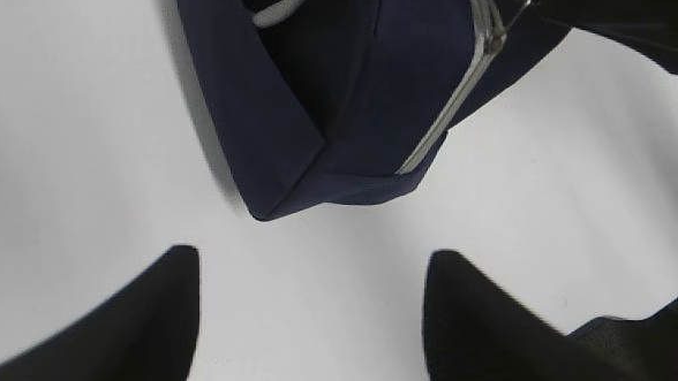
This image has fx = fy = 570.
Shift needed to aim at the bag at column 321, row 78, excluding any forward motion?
right: 3 millimeters, then up: 10 millimeters

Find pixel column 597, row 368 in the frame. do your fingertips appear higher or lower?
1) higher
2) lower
1) higher

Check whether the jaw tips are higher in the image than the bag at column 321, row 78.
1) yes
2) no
2) no

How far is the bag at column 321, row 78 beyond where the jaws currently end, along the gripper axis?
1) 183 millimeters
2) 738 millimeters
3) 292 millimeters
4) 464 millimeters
1) 183 millimeters

